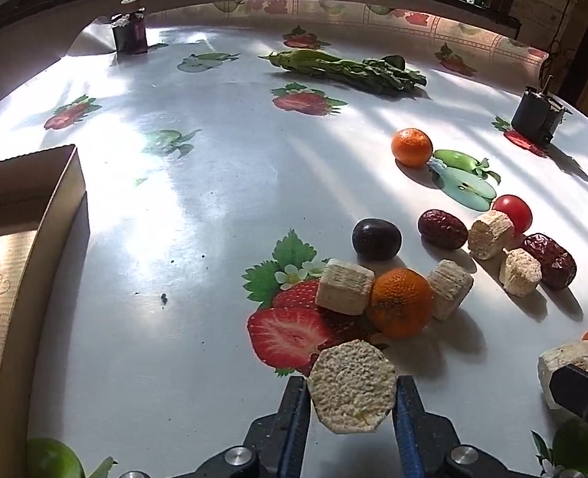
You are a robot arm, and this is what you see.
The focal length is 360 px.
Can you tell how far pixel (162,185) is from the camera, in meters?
0.244 metres from the camera.
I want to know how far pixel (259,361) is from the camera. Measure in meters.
0.156 metres.
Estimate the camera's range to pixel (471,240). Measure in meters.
Depth: 0.212 metres.
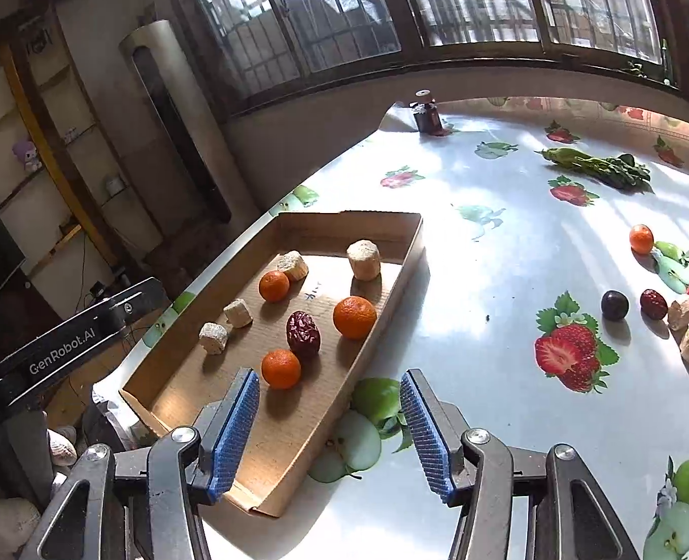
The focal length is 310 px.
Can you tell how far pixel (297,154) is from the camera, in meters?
1.764 metres from the camera.
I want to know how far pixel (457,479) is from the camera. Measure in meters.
0.063 metres.
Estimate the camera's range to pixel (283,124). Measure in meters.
Depth: 1.648 metres.
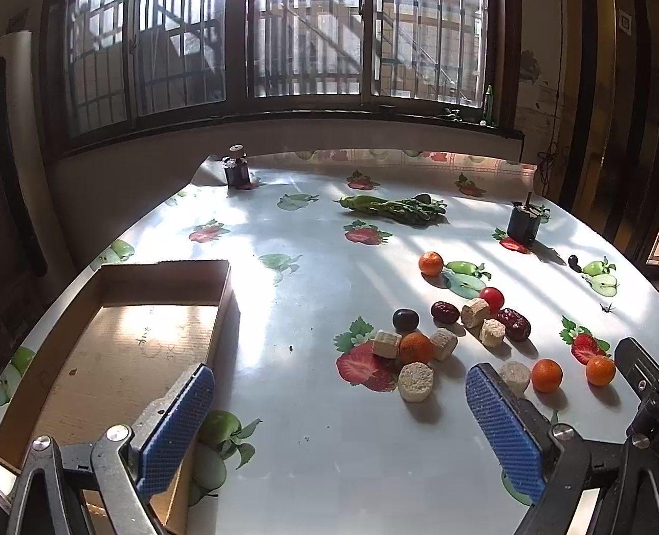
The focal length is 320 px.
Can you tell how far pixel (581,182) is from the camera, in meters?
1.088 metres from the camera.
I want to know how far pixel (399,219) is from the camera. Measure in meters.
0.552 metres.
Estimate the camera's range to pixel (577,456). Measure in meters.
Depth: 0.048 metres.
